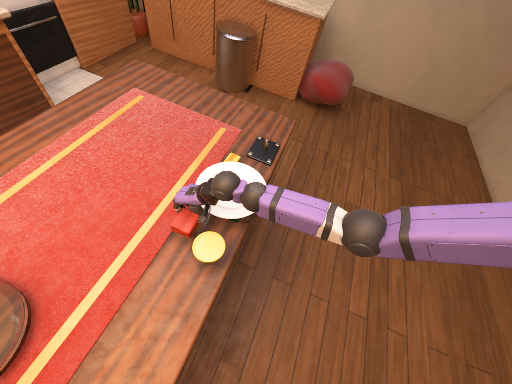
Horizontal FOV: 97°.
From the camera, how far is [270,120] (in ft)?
3.918

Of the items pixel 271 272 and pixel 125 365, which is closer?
pixel 125 365

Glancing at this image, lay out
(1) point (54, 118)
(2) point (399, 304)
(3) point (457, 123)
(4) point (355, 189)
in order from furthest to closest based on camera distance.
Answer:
(3) point (457, 123) → (4) point (355, 189) → (2) point (399, 304) → (1) point (54, 118)

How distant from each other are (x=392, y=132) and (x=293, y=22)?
5.459 ft

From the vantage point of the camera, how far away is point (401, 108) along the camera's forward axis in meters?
3.112

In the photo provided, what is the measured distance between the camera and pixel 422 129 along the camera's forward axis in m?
2.889

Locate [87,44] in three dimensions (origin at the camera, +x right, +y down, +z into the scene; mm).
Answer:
(-1745, -1527, 2360)

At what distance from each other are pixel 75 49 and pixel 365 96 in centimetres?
342.7

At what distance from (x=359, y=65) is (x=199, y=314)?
3.513m

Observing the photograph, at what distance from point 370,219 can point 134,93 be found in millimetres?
1192

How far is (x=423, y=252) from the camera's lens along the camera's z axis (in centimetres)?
39.4

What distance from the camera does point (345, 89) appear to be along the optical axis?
2495 mm

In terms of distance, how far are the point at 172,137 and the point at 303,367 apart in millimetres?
1376

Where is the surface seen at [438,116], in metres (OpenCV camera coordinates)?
(2.527, -1.045, 3.156)

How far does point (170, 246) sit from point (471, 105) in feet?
13.023

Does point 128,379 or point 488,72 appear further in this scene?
point 488,72

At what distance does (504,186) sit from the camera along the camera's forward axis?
2.255m

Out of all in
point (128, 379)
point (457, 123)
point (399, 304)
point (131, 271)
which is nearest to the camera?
point (128, 379)

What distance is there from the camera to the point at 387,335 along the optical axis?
141.5cm

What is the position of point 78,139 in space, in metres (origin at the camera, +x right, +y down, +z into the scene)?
(-0.699, -0.207, 0.898)

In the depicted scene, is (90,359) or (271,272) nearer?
(90,359)

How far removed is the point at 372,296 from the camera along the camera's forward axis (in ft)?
5.056

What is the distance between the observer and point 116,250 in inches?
27.00
